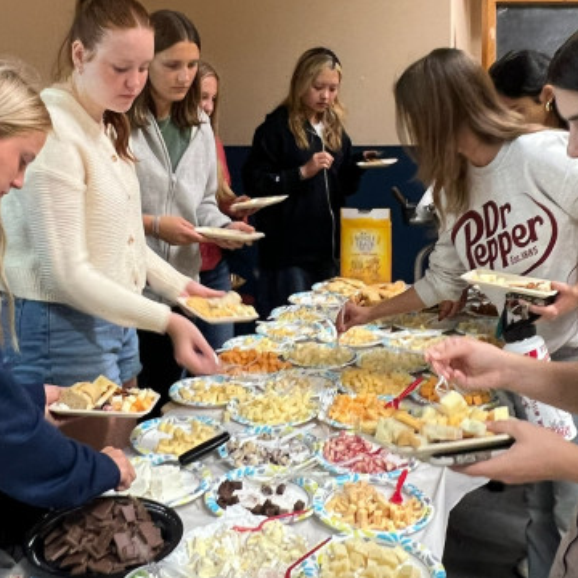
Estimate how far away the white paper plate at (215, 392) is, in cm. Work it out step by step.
Edges: (169, 390), (250, 389)
True size ≈ 25.1 cm
Size in pixels = √((250 − 169)² + (390 − 389)²) = 81 px
Focal length ≈ 730 px
Distance = focal length × true size / size in pixels = 730 × 25.1 / 81 = 226.2 cm
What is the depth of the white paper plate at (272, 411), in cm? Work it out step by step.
Edges: (227, 410), (317, 408)
True size ≈ 24.4 cm
Size in pixels = √((317 − 227)² + (410 − 408)²) = 90 px
Distance = focal length × true size / size in pixels = 730 × 24.4 / 90 = 197.9 cm
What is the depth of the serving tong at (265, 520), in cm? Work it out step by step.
Edges: (234, 530), (306, 512)
True size ≈ 15.1 cm
Size in pixels = √((306 − 234)² + (530 − 512)²) = 74 px
Distance = focal length × true size / size in pixels = 730 × 15.1 / 74 = 149.0 cm
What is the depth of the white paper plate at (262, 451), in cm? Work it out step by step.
Edges: (219, 449), (316, 449)
True size ≈ 24.2 cm
Size in pixels = 316 − 219 = 97 px
Distance = focal length × true size / size in pixels = 730 × 24.2 / 97 = 182.1 cm
